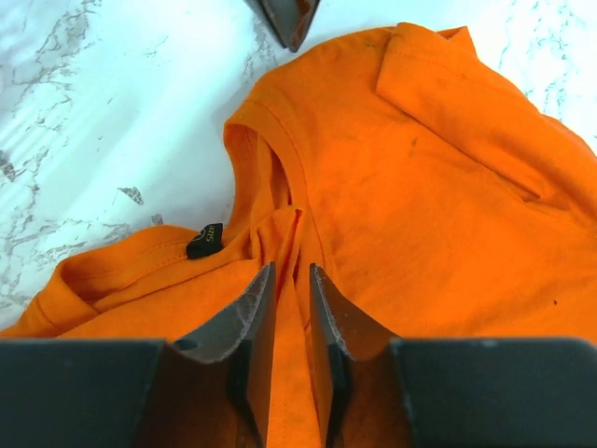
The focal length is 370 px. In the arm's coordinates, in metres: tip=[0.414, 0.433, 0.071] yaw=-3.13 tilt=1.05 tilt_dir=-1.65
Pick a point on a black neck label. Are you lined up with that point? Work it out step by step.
Black neck label: pixel (206, 241)
Spot straight below the gripper: (283, 278)
Gap right in the image ≈ -0.037 m
Gap up in the image ≈ 0.017 m
Image right, in the arm's axes = (cos(yaw), sin(yaw)) = (cos(-3.13), sin(-3.13)) = (-1.000, -0.012)
Image up, in the arm's axes = (-sin(yaw), cos(yaw)) = (0.012, -1.000)
Move = gap right · image right + gap up · image up = -0.037 · (-1.000, -0.012) + 0.017 · (0.012, -1.000) = (0.037, -0.017) m
New position = tip + move = (0.414, 0.433) + (0.037, -0.017) = (0.451, 0.416) m
Length of the move = √(0.037² + (-0.017)²) = 0.041 m
Lined up (within 0.02 m)? 0.041 ≥ 0.02, so no
